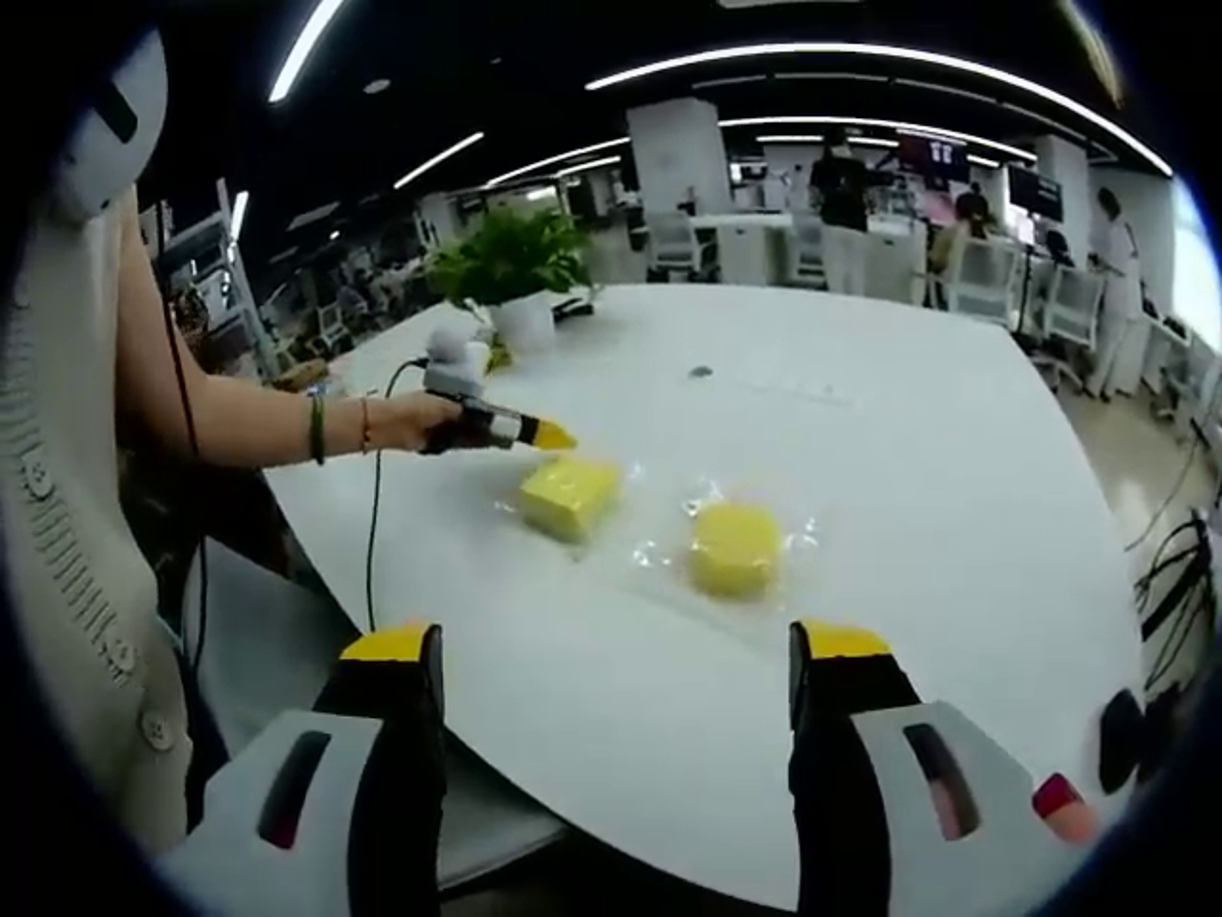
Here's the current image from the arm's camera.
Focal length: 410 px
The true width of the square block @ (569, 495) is 9.4 cm.
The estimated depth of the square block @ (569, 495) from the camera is 39.3 cm.
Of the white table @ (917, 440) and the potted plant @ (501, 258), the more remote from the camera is the potted plant.
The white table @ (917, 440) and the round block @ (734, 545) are 31.6 cm apart.
